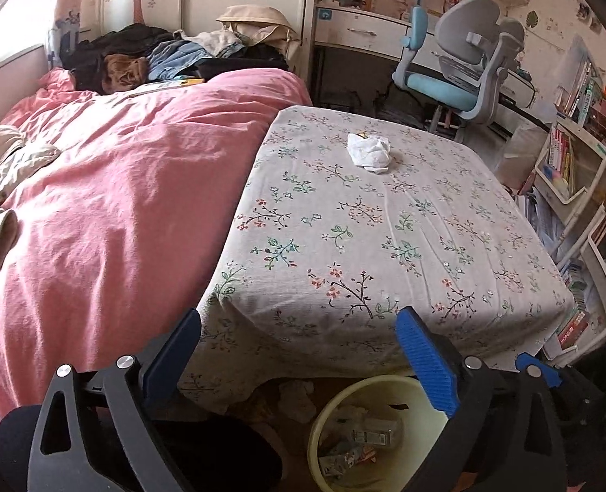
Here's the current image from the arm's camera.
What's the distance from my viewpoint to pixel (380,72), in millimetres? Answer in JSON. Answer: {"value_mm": 1294}
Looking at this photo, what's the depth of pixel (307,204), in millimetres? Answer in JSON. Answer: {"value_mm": 279}
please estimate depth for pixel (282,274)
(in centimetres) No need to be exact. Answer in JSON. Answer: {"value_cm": 21}
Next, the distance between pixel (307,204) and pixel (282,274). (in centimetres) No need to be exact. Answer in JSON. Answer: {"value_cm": 10}
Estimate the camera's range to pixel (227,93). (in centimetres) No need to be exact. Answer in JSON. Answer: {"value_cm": 43}
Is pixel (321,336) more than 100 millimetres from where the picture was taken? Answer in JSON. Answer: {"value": true}
